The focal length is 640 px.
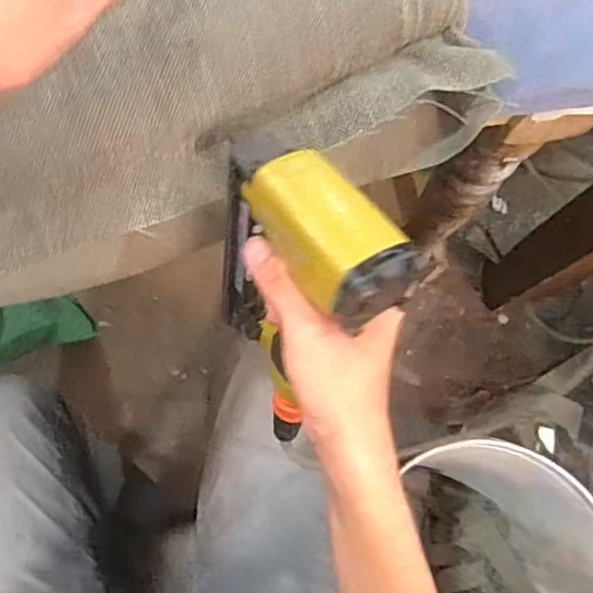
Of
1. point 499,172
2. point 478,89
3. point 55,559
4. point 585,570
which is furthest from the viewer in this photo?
point 585,570

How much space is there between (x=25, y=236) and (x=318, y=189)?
174 millimetres

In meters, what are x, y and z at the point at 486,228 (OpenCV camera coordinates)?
(0.369, -0.137, 1.312)

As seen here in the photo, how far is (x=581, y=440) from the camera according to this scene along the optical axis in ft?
4.00

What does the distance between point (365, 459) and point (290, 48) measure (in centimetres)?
23.8

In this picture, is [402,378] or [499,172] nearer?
[499,172]

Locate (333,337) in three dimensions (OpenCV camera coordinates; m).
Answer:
(0.018, 0.020, 0.333)

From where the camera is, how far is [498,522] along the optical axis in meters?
1.00

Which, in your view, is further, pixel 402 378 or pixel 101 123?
pixel 402 378

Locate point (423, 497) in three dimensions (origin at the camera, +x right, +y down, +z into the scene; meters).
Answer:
(0.189, 0.307, 1.039)

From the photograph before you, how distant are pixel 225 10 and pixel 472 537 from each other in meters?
0.88

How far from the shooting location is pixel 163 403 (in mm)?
1073

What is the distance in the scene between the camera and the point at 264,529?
22.25 inches

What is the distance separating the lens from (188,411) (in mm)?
1064

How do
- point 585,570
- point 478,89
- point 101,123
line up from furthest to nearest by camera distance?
point 585,570 > point 478,89 > point 101,123

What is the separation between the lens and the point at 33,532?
1.831ft

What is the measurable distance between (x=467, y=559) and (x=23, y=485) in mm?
692

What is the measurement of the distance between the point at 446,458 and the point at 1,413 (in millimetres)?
697

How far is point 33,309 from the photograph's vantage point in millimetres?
704

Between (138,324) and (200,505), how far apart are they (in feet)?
1.91

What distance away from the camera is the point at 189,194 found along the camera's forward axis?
387 mm

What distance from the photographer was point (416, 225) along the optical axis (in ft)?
2.86
